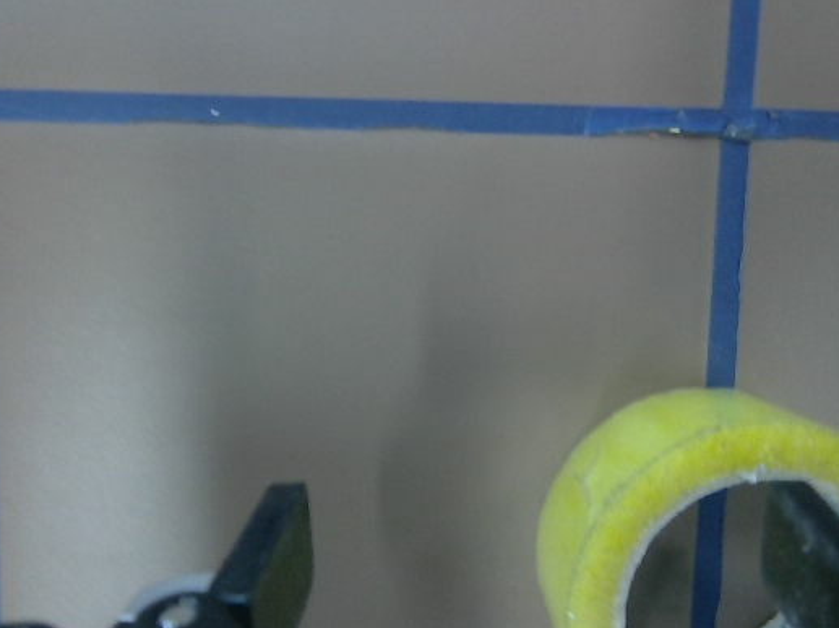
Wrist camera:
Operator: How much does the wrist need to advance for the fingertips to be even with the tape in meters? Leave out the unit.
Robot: 0.055
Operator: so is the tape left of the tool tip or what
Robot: No
